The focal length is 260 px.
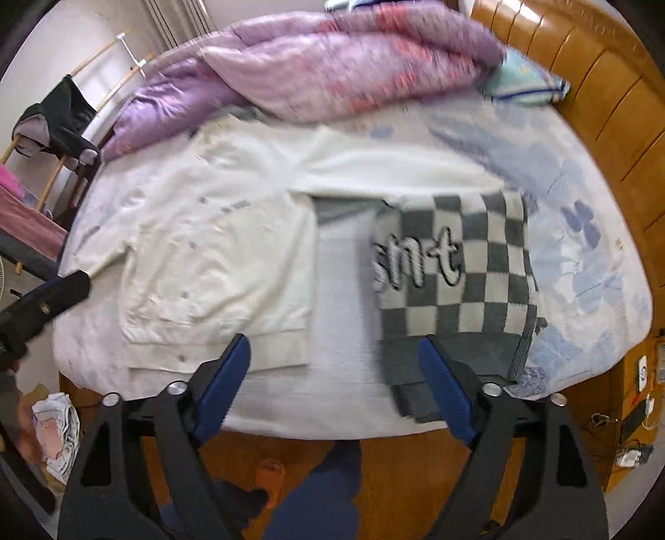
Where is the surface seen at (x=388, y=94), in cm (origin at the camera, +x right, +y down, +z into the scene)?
(15.2, -47.3, 56.3)

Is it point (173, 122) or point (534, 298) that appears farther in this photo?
point (173, 122)

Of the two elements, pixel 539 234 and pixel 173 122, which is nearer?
pixel 539 234

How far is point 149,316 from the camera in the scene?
449 mm

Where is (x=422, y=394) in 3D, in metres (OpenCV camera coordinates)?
(0.128, 0.179, 0.320)

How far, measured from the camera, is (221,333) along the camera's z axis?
0.418 meters

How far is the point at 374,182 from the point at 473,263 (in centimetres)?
26.1

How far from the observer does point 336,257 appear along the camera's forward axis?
0.455m

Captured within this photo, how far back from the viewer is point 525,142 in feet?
1.678

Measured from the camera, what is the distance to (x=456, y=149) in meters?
0.522

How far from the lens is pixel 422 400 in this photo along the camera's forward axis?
0.318 metres

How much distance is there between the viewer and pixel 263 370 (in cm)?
40.0

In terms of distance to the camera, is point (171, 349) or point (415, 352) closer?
point (415, 352)

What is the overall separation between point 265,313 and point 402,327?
0.226 meters

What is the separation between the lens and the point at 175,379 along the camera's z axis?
0.406 metres

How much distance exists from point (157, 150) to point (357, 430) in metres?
1.020

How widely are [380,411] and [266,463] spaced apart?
0.641m
